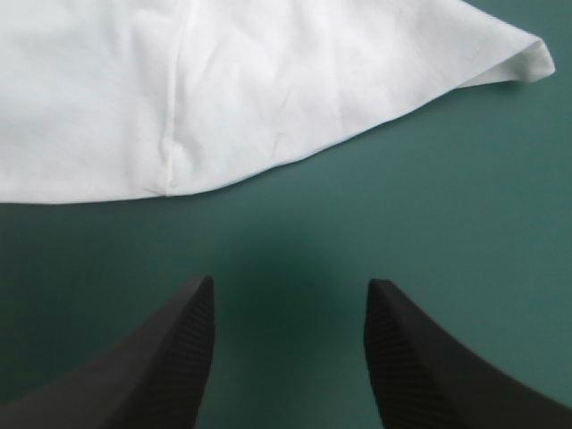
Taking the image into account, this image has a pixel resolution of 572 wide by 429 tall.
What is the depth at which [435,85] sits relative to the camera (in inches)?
8.50

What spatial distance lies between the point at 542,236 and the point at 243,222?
14.1 cm

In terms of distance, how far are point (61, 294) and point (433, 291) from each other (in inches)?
6.70

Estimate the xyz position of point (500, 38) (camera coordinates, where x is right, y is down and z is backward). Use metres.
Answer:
(0.104, -0.075, -0.215)

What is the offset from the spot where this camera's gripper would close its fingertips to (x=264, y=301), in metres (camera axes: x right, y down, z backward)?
(-0.011, 0.018, -0.081)

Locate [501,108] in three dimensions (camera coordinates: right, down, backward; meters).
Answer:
(0.106, -0.042, -0.218)

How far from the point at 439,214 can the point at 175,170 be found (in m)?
0.125

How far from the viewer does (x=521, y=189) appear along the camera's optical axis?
0.213 metres

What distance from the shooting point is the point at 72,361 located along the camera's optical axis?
0.198m

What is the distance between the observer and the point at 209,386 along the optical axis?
0.651 feet

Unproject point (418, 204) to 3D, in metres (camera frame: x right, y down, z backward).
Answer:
(0.064, 0.005, -0.210)

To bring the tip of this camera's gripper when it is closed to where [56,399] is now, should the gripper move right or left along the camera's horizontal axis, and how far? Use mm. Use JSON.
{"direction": "left", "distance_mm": 35}

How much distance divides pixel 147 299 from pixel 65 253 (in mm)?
44

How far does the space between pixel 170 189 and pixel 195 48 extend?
0.228 ft

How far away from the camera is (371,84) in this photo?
8.50 inches

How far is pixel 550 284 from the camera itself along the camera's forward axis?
0.680ft

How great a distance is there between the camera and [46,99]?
0.677 ft

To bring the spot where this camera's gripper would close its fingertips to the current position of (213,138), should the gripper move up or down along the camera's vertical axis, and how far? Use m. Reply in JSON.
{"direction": "up", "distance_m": 0.058}

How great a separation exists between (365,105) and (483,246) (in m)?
0.086

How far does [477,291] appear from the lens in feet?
0.673

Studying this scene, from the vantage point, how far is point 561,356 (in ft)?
0.666

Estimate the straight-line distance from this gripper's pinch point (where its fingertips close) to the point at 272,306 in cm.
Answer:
8.4
